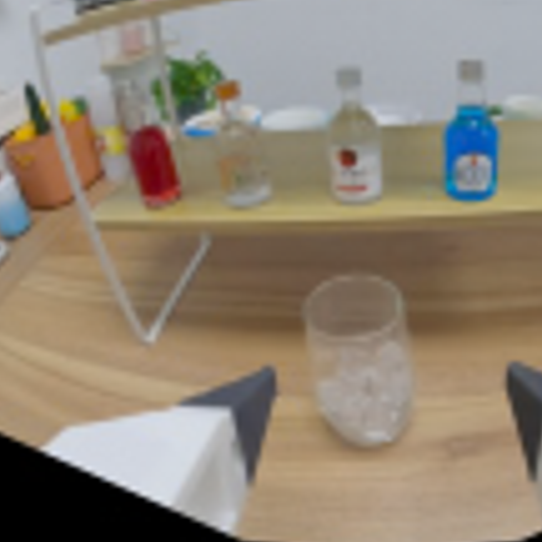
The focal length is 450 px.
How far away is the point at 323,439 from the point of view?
0.344 m

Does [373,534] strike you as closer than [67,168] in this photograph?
Yes

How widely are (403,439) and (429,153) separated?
25.3cm

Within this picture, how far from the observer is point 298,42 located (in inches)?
74.54

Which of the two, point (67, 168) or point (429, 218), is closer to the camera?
point (429, 218)

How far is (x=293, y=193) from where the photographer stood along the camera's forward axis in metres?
0.351

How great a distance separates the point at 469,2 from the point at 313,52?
0.787 meters

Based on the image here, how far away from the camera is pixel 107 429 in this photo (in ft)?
0.312

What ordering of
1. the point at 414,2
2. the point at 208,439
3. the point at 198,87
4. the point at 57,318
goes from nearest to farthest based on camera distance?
the point at 208,439
the point at 57,318
the point at 198,87
the point at 414,2

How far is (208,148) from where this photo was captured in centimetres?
48.4

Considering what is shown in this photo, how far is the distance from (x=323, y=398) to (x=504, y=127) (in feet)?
1.054

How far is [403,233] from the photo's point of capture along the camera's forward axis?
0.551m

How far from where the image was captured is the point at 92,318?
52.7 centimetres

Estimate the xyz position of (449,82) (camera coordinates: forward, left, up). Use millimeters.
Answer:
(1807, -828, 880)

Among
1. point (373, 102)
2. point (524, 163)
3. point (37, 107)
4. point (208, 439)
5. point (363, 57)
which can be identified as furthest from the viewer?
point (373, 102)

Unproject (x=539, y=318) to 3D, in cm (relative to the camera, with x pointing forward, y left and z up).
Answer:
(37.7, -25.8, -6.0)

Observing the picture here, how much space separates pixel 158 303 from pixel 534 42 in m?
2.004

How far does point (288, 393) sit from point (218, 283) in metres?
0.197

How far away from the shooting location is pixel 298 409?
1.226 feet

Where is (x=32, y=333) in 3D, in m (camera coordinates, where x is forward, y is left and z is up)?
(0.514, 0.321, -0.102)

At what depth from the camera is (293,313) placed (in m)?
0.477

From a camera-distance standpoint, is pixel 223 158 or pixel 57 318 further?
pixel 57 318

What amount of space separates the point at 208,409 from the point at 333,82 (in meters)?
2.103
